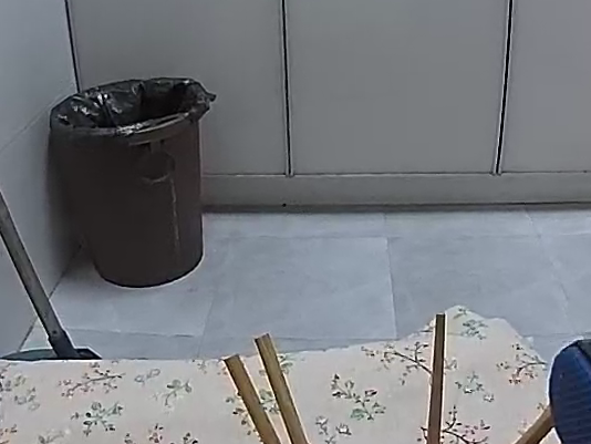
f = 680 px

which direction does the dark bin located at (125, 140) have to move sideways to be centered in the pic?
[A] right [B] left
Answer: [A] right
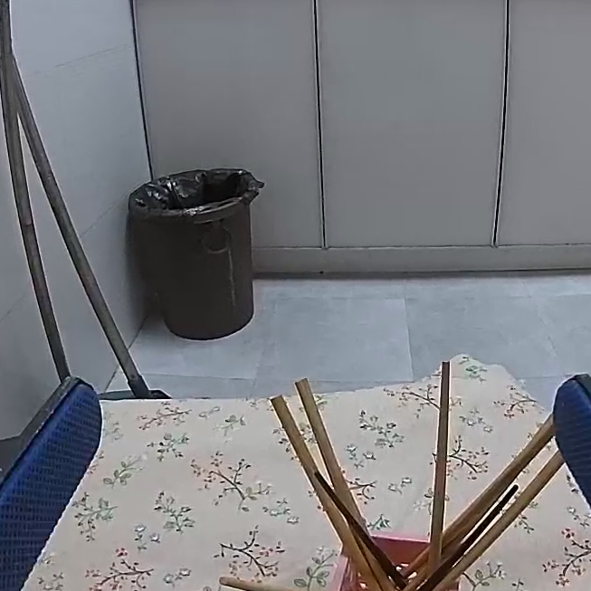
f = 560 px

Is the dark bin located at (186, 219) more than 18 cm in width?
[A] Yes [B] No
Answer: [A] Yes
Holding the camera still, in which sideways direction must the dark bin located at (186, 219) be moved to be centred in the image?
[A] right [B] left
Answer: [A] right
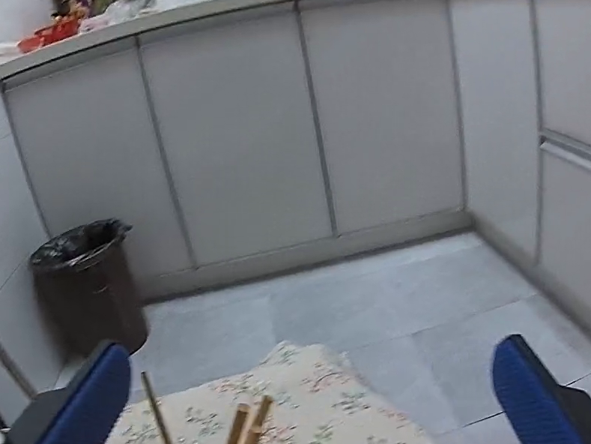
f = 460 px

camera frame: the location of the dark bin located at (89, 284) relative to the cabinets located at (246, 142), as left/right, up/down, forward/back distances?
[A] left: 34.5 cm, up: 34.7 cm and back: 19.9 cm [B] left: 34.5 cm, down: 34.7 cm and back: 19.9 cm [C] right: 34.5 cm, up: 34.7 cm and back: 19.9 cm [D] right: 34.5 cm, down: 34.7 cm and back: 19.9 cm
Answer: [B] left: 34.5 cm, down: 34.7 cm and back: 19.9 cm
